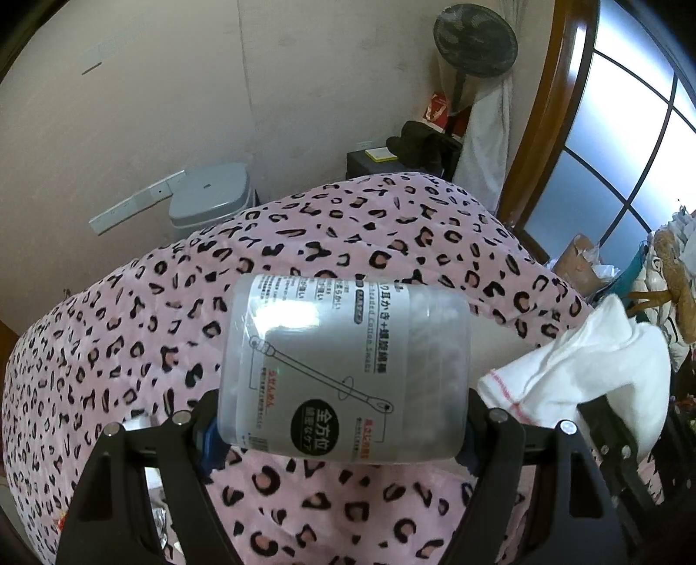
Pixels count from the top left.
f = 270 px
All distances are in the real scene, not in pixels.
How far is the spot at pixel <371, 363> located from the spot at pixel <358, 486>? Don't use digits.
Answer:
twenty-six centimetres
How far apart, point to point, are the spot at pixel <137, 176> and the spot at pixel <343, 408>? Don't use digits.
Answer:
one hundred seventeen centimetres
Checking: how far is the spot at pixel <343, 408> from my camera right now? Don't use digits.
Answer:
seven centimetres
Quick one: the spot at pixel <184, 172> nearer the lens than the spot at pixel <358, 486>?
Answer:
no
Which one is closer up, the spot at pixel <137, 176> or the spot at pixel <435, 353>?
Answer:
the spot at pixel <435, 353>
